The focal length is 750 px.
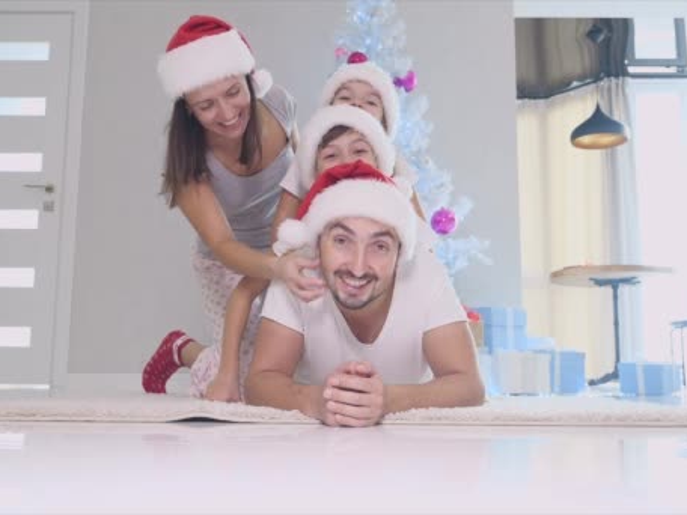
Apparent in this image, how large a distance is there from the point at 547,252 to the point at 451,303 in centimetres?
521

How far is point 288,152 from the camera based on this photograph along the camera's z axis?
2030 millimetres

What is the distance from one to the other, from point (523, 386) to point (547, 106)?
3994 mm

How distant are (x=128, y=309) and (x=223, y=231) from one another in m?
2.35

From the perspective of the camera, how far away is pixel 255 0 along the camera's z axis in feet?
13.7

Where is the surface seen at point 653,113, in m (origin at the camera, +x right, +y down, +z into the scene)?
(2.64, -1.23, 6.47)

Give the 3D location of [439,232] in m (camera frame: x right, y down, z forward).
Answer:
(0.44, -0.11, 3.44)

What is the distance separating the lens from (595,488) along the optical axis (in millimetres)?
688

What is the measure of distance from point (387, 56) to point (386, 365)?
2.43 meters

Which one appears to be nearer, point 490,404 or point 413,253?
point 413,253

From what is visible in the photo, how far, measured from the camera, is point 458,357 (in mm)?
1437

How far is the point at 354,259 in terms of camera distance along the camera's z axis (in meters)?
1.37

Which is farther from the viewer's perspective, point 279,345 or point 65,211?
point 65,211

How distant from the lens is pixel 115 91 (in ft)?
13.5

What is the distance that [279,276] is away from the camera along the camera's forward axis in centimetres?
146

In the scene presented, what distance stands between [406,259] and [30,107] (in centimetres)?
343

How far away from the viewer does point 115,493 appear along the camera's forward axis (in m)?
0.62

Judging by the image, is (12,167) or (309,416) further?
(12,167)

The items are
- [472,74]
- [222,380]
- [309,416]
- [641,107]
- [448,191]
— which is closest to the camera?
[309,416]

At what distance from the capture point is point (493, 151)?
4.05 meters

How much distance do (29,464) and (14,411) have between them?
627 mm

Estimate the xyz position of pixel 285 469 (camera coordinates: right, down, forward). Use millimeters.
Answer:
(-61, 221, 786)

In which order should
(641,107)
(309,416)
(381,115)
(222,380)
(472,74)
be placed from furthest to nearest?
1. (641,107)
2. (472,74)
3. (381,115)
4. (222,380)
5. (309,416)
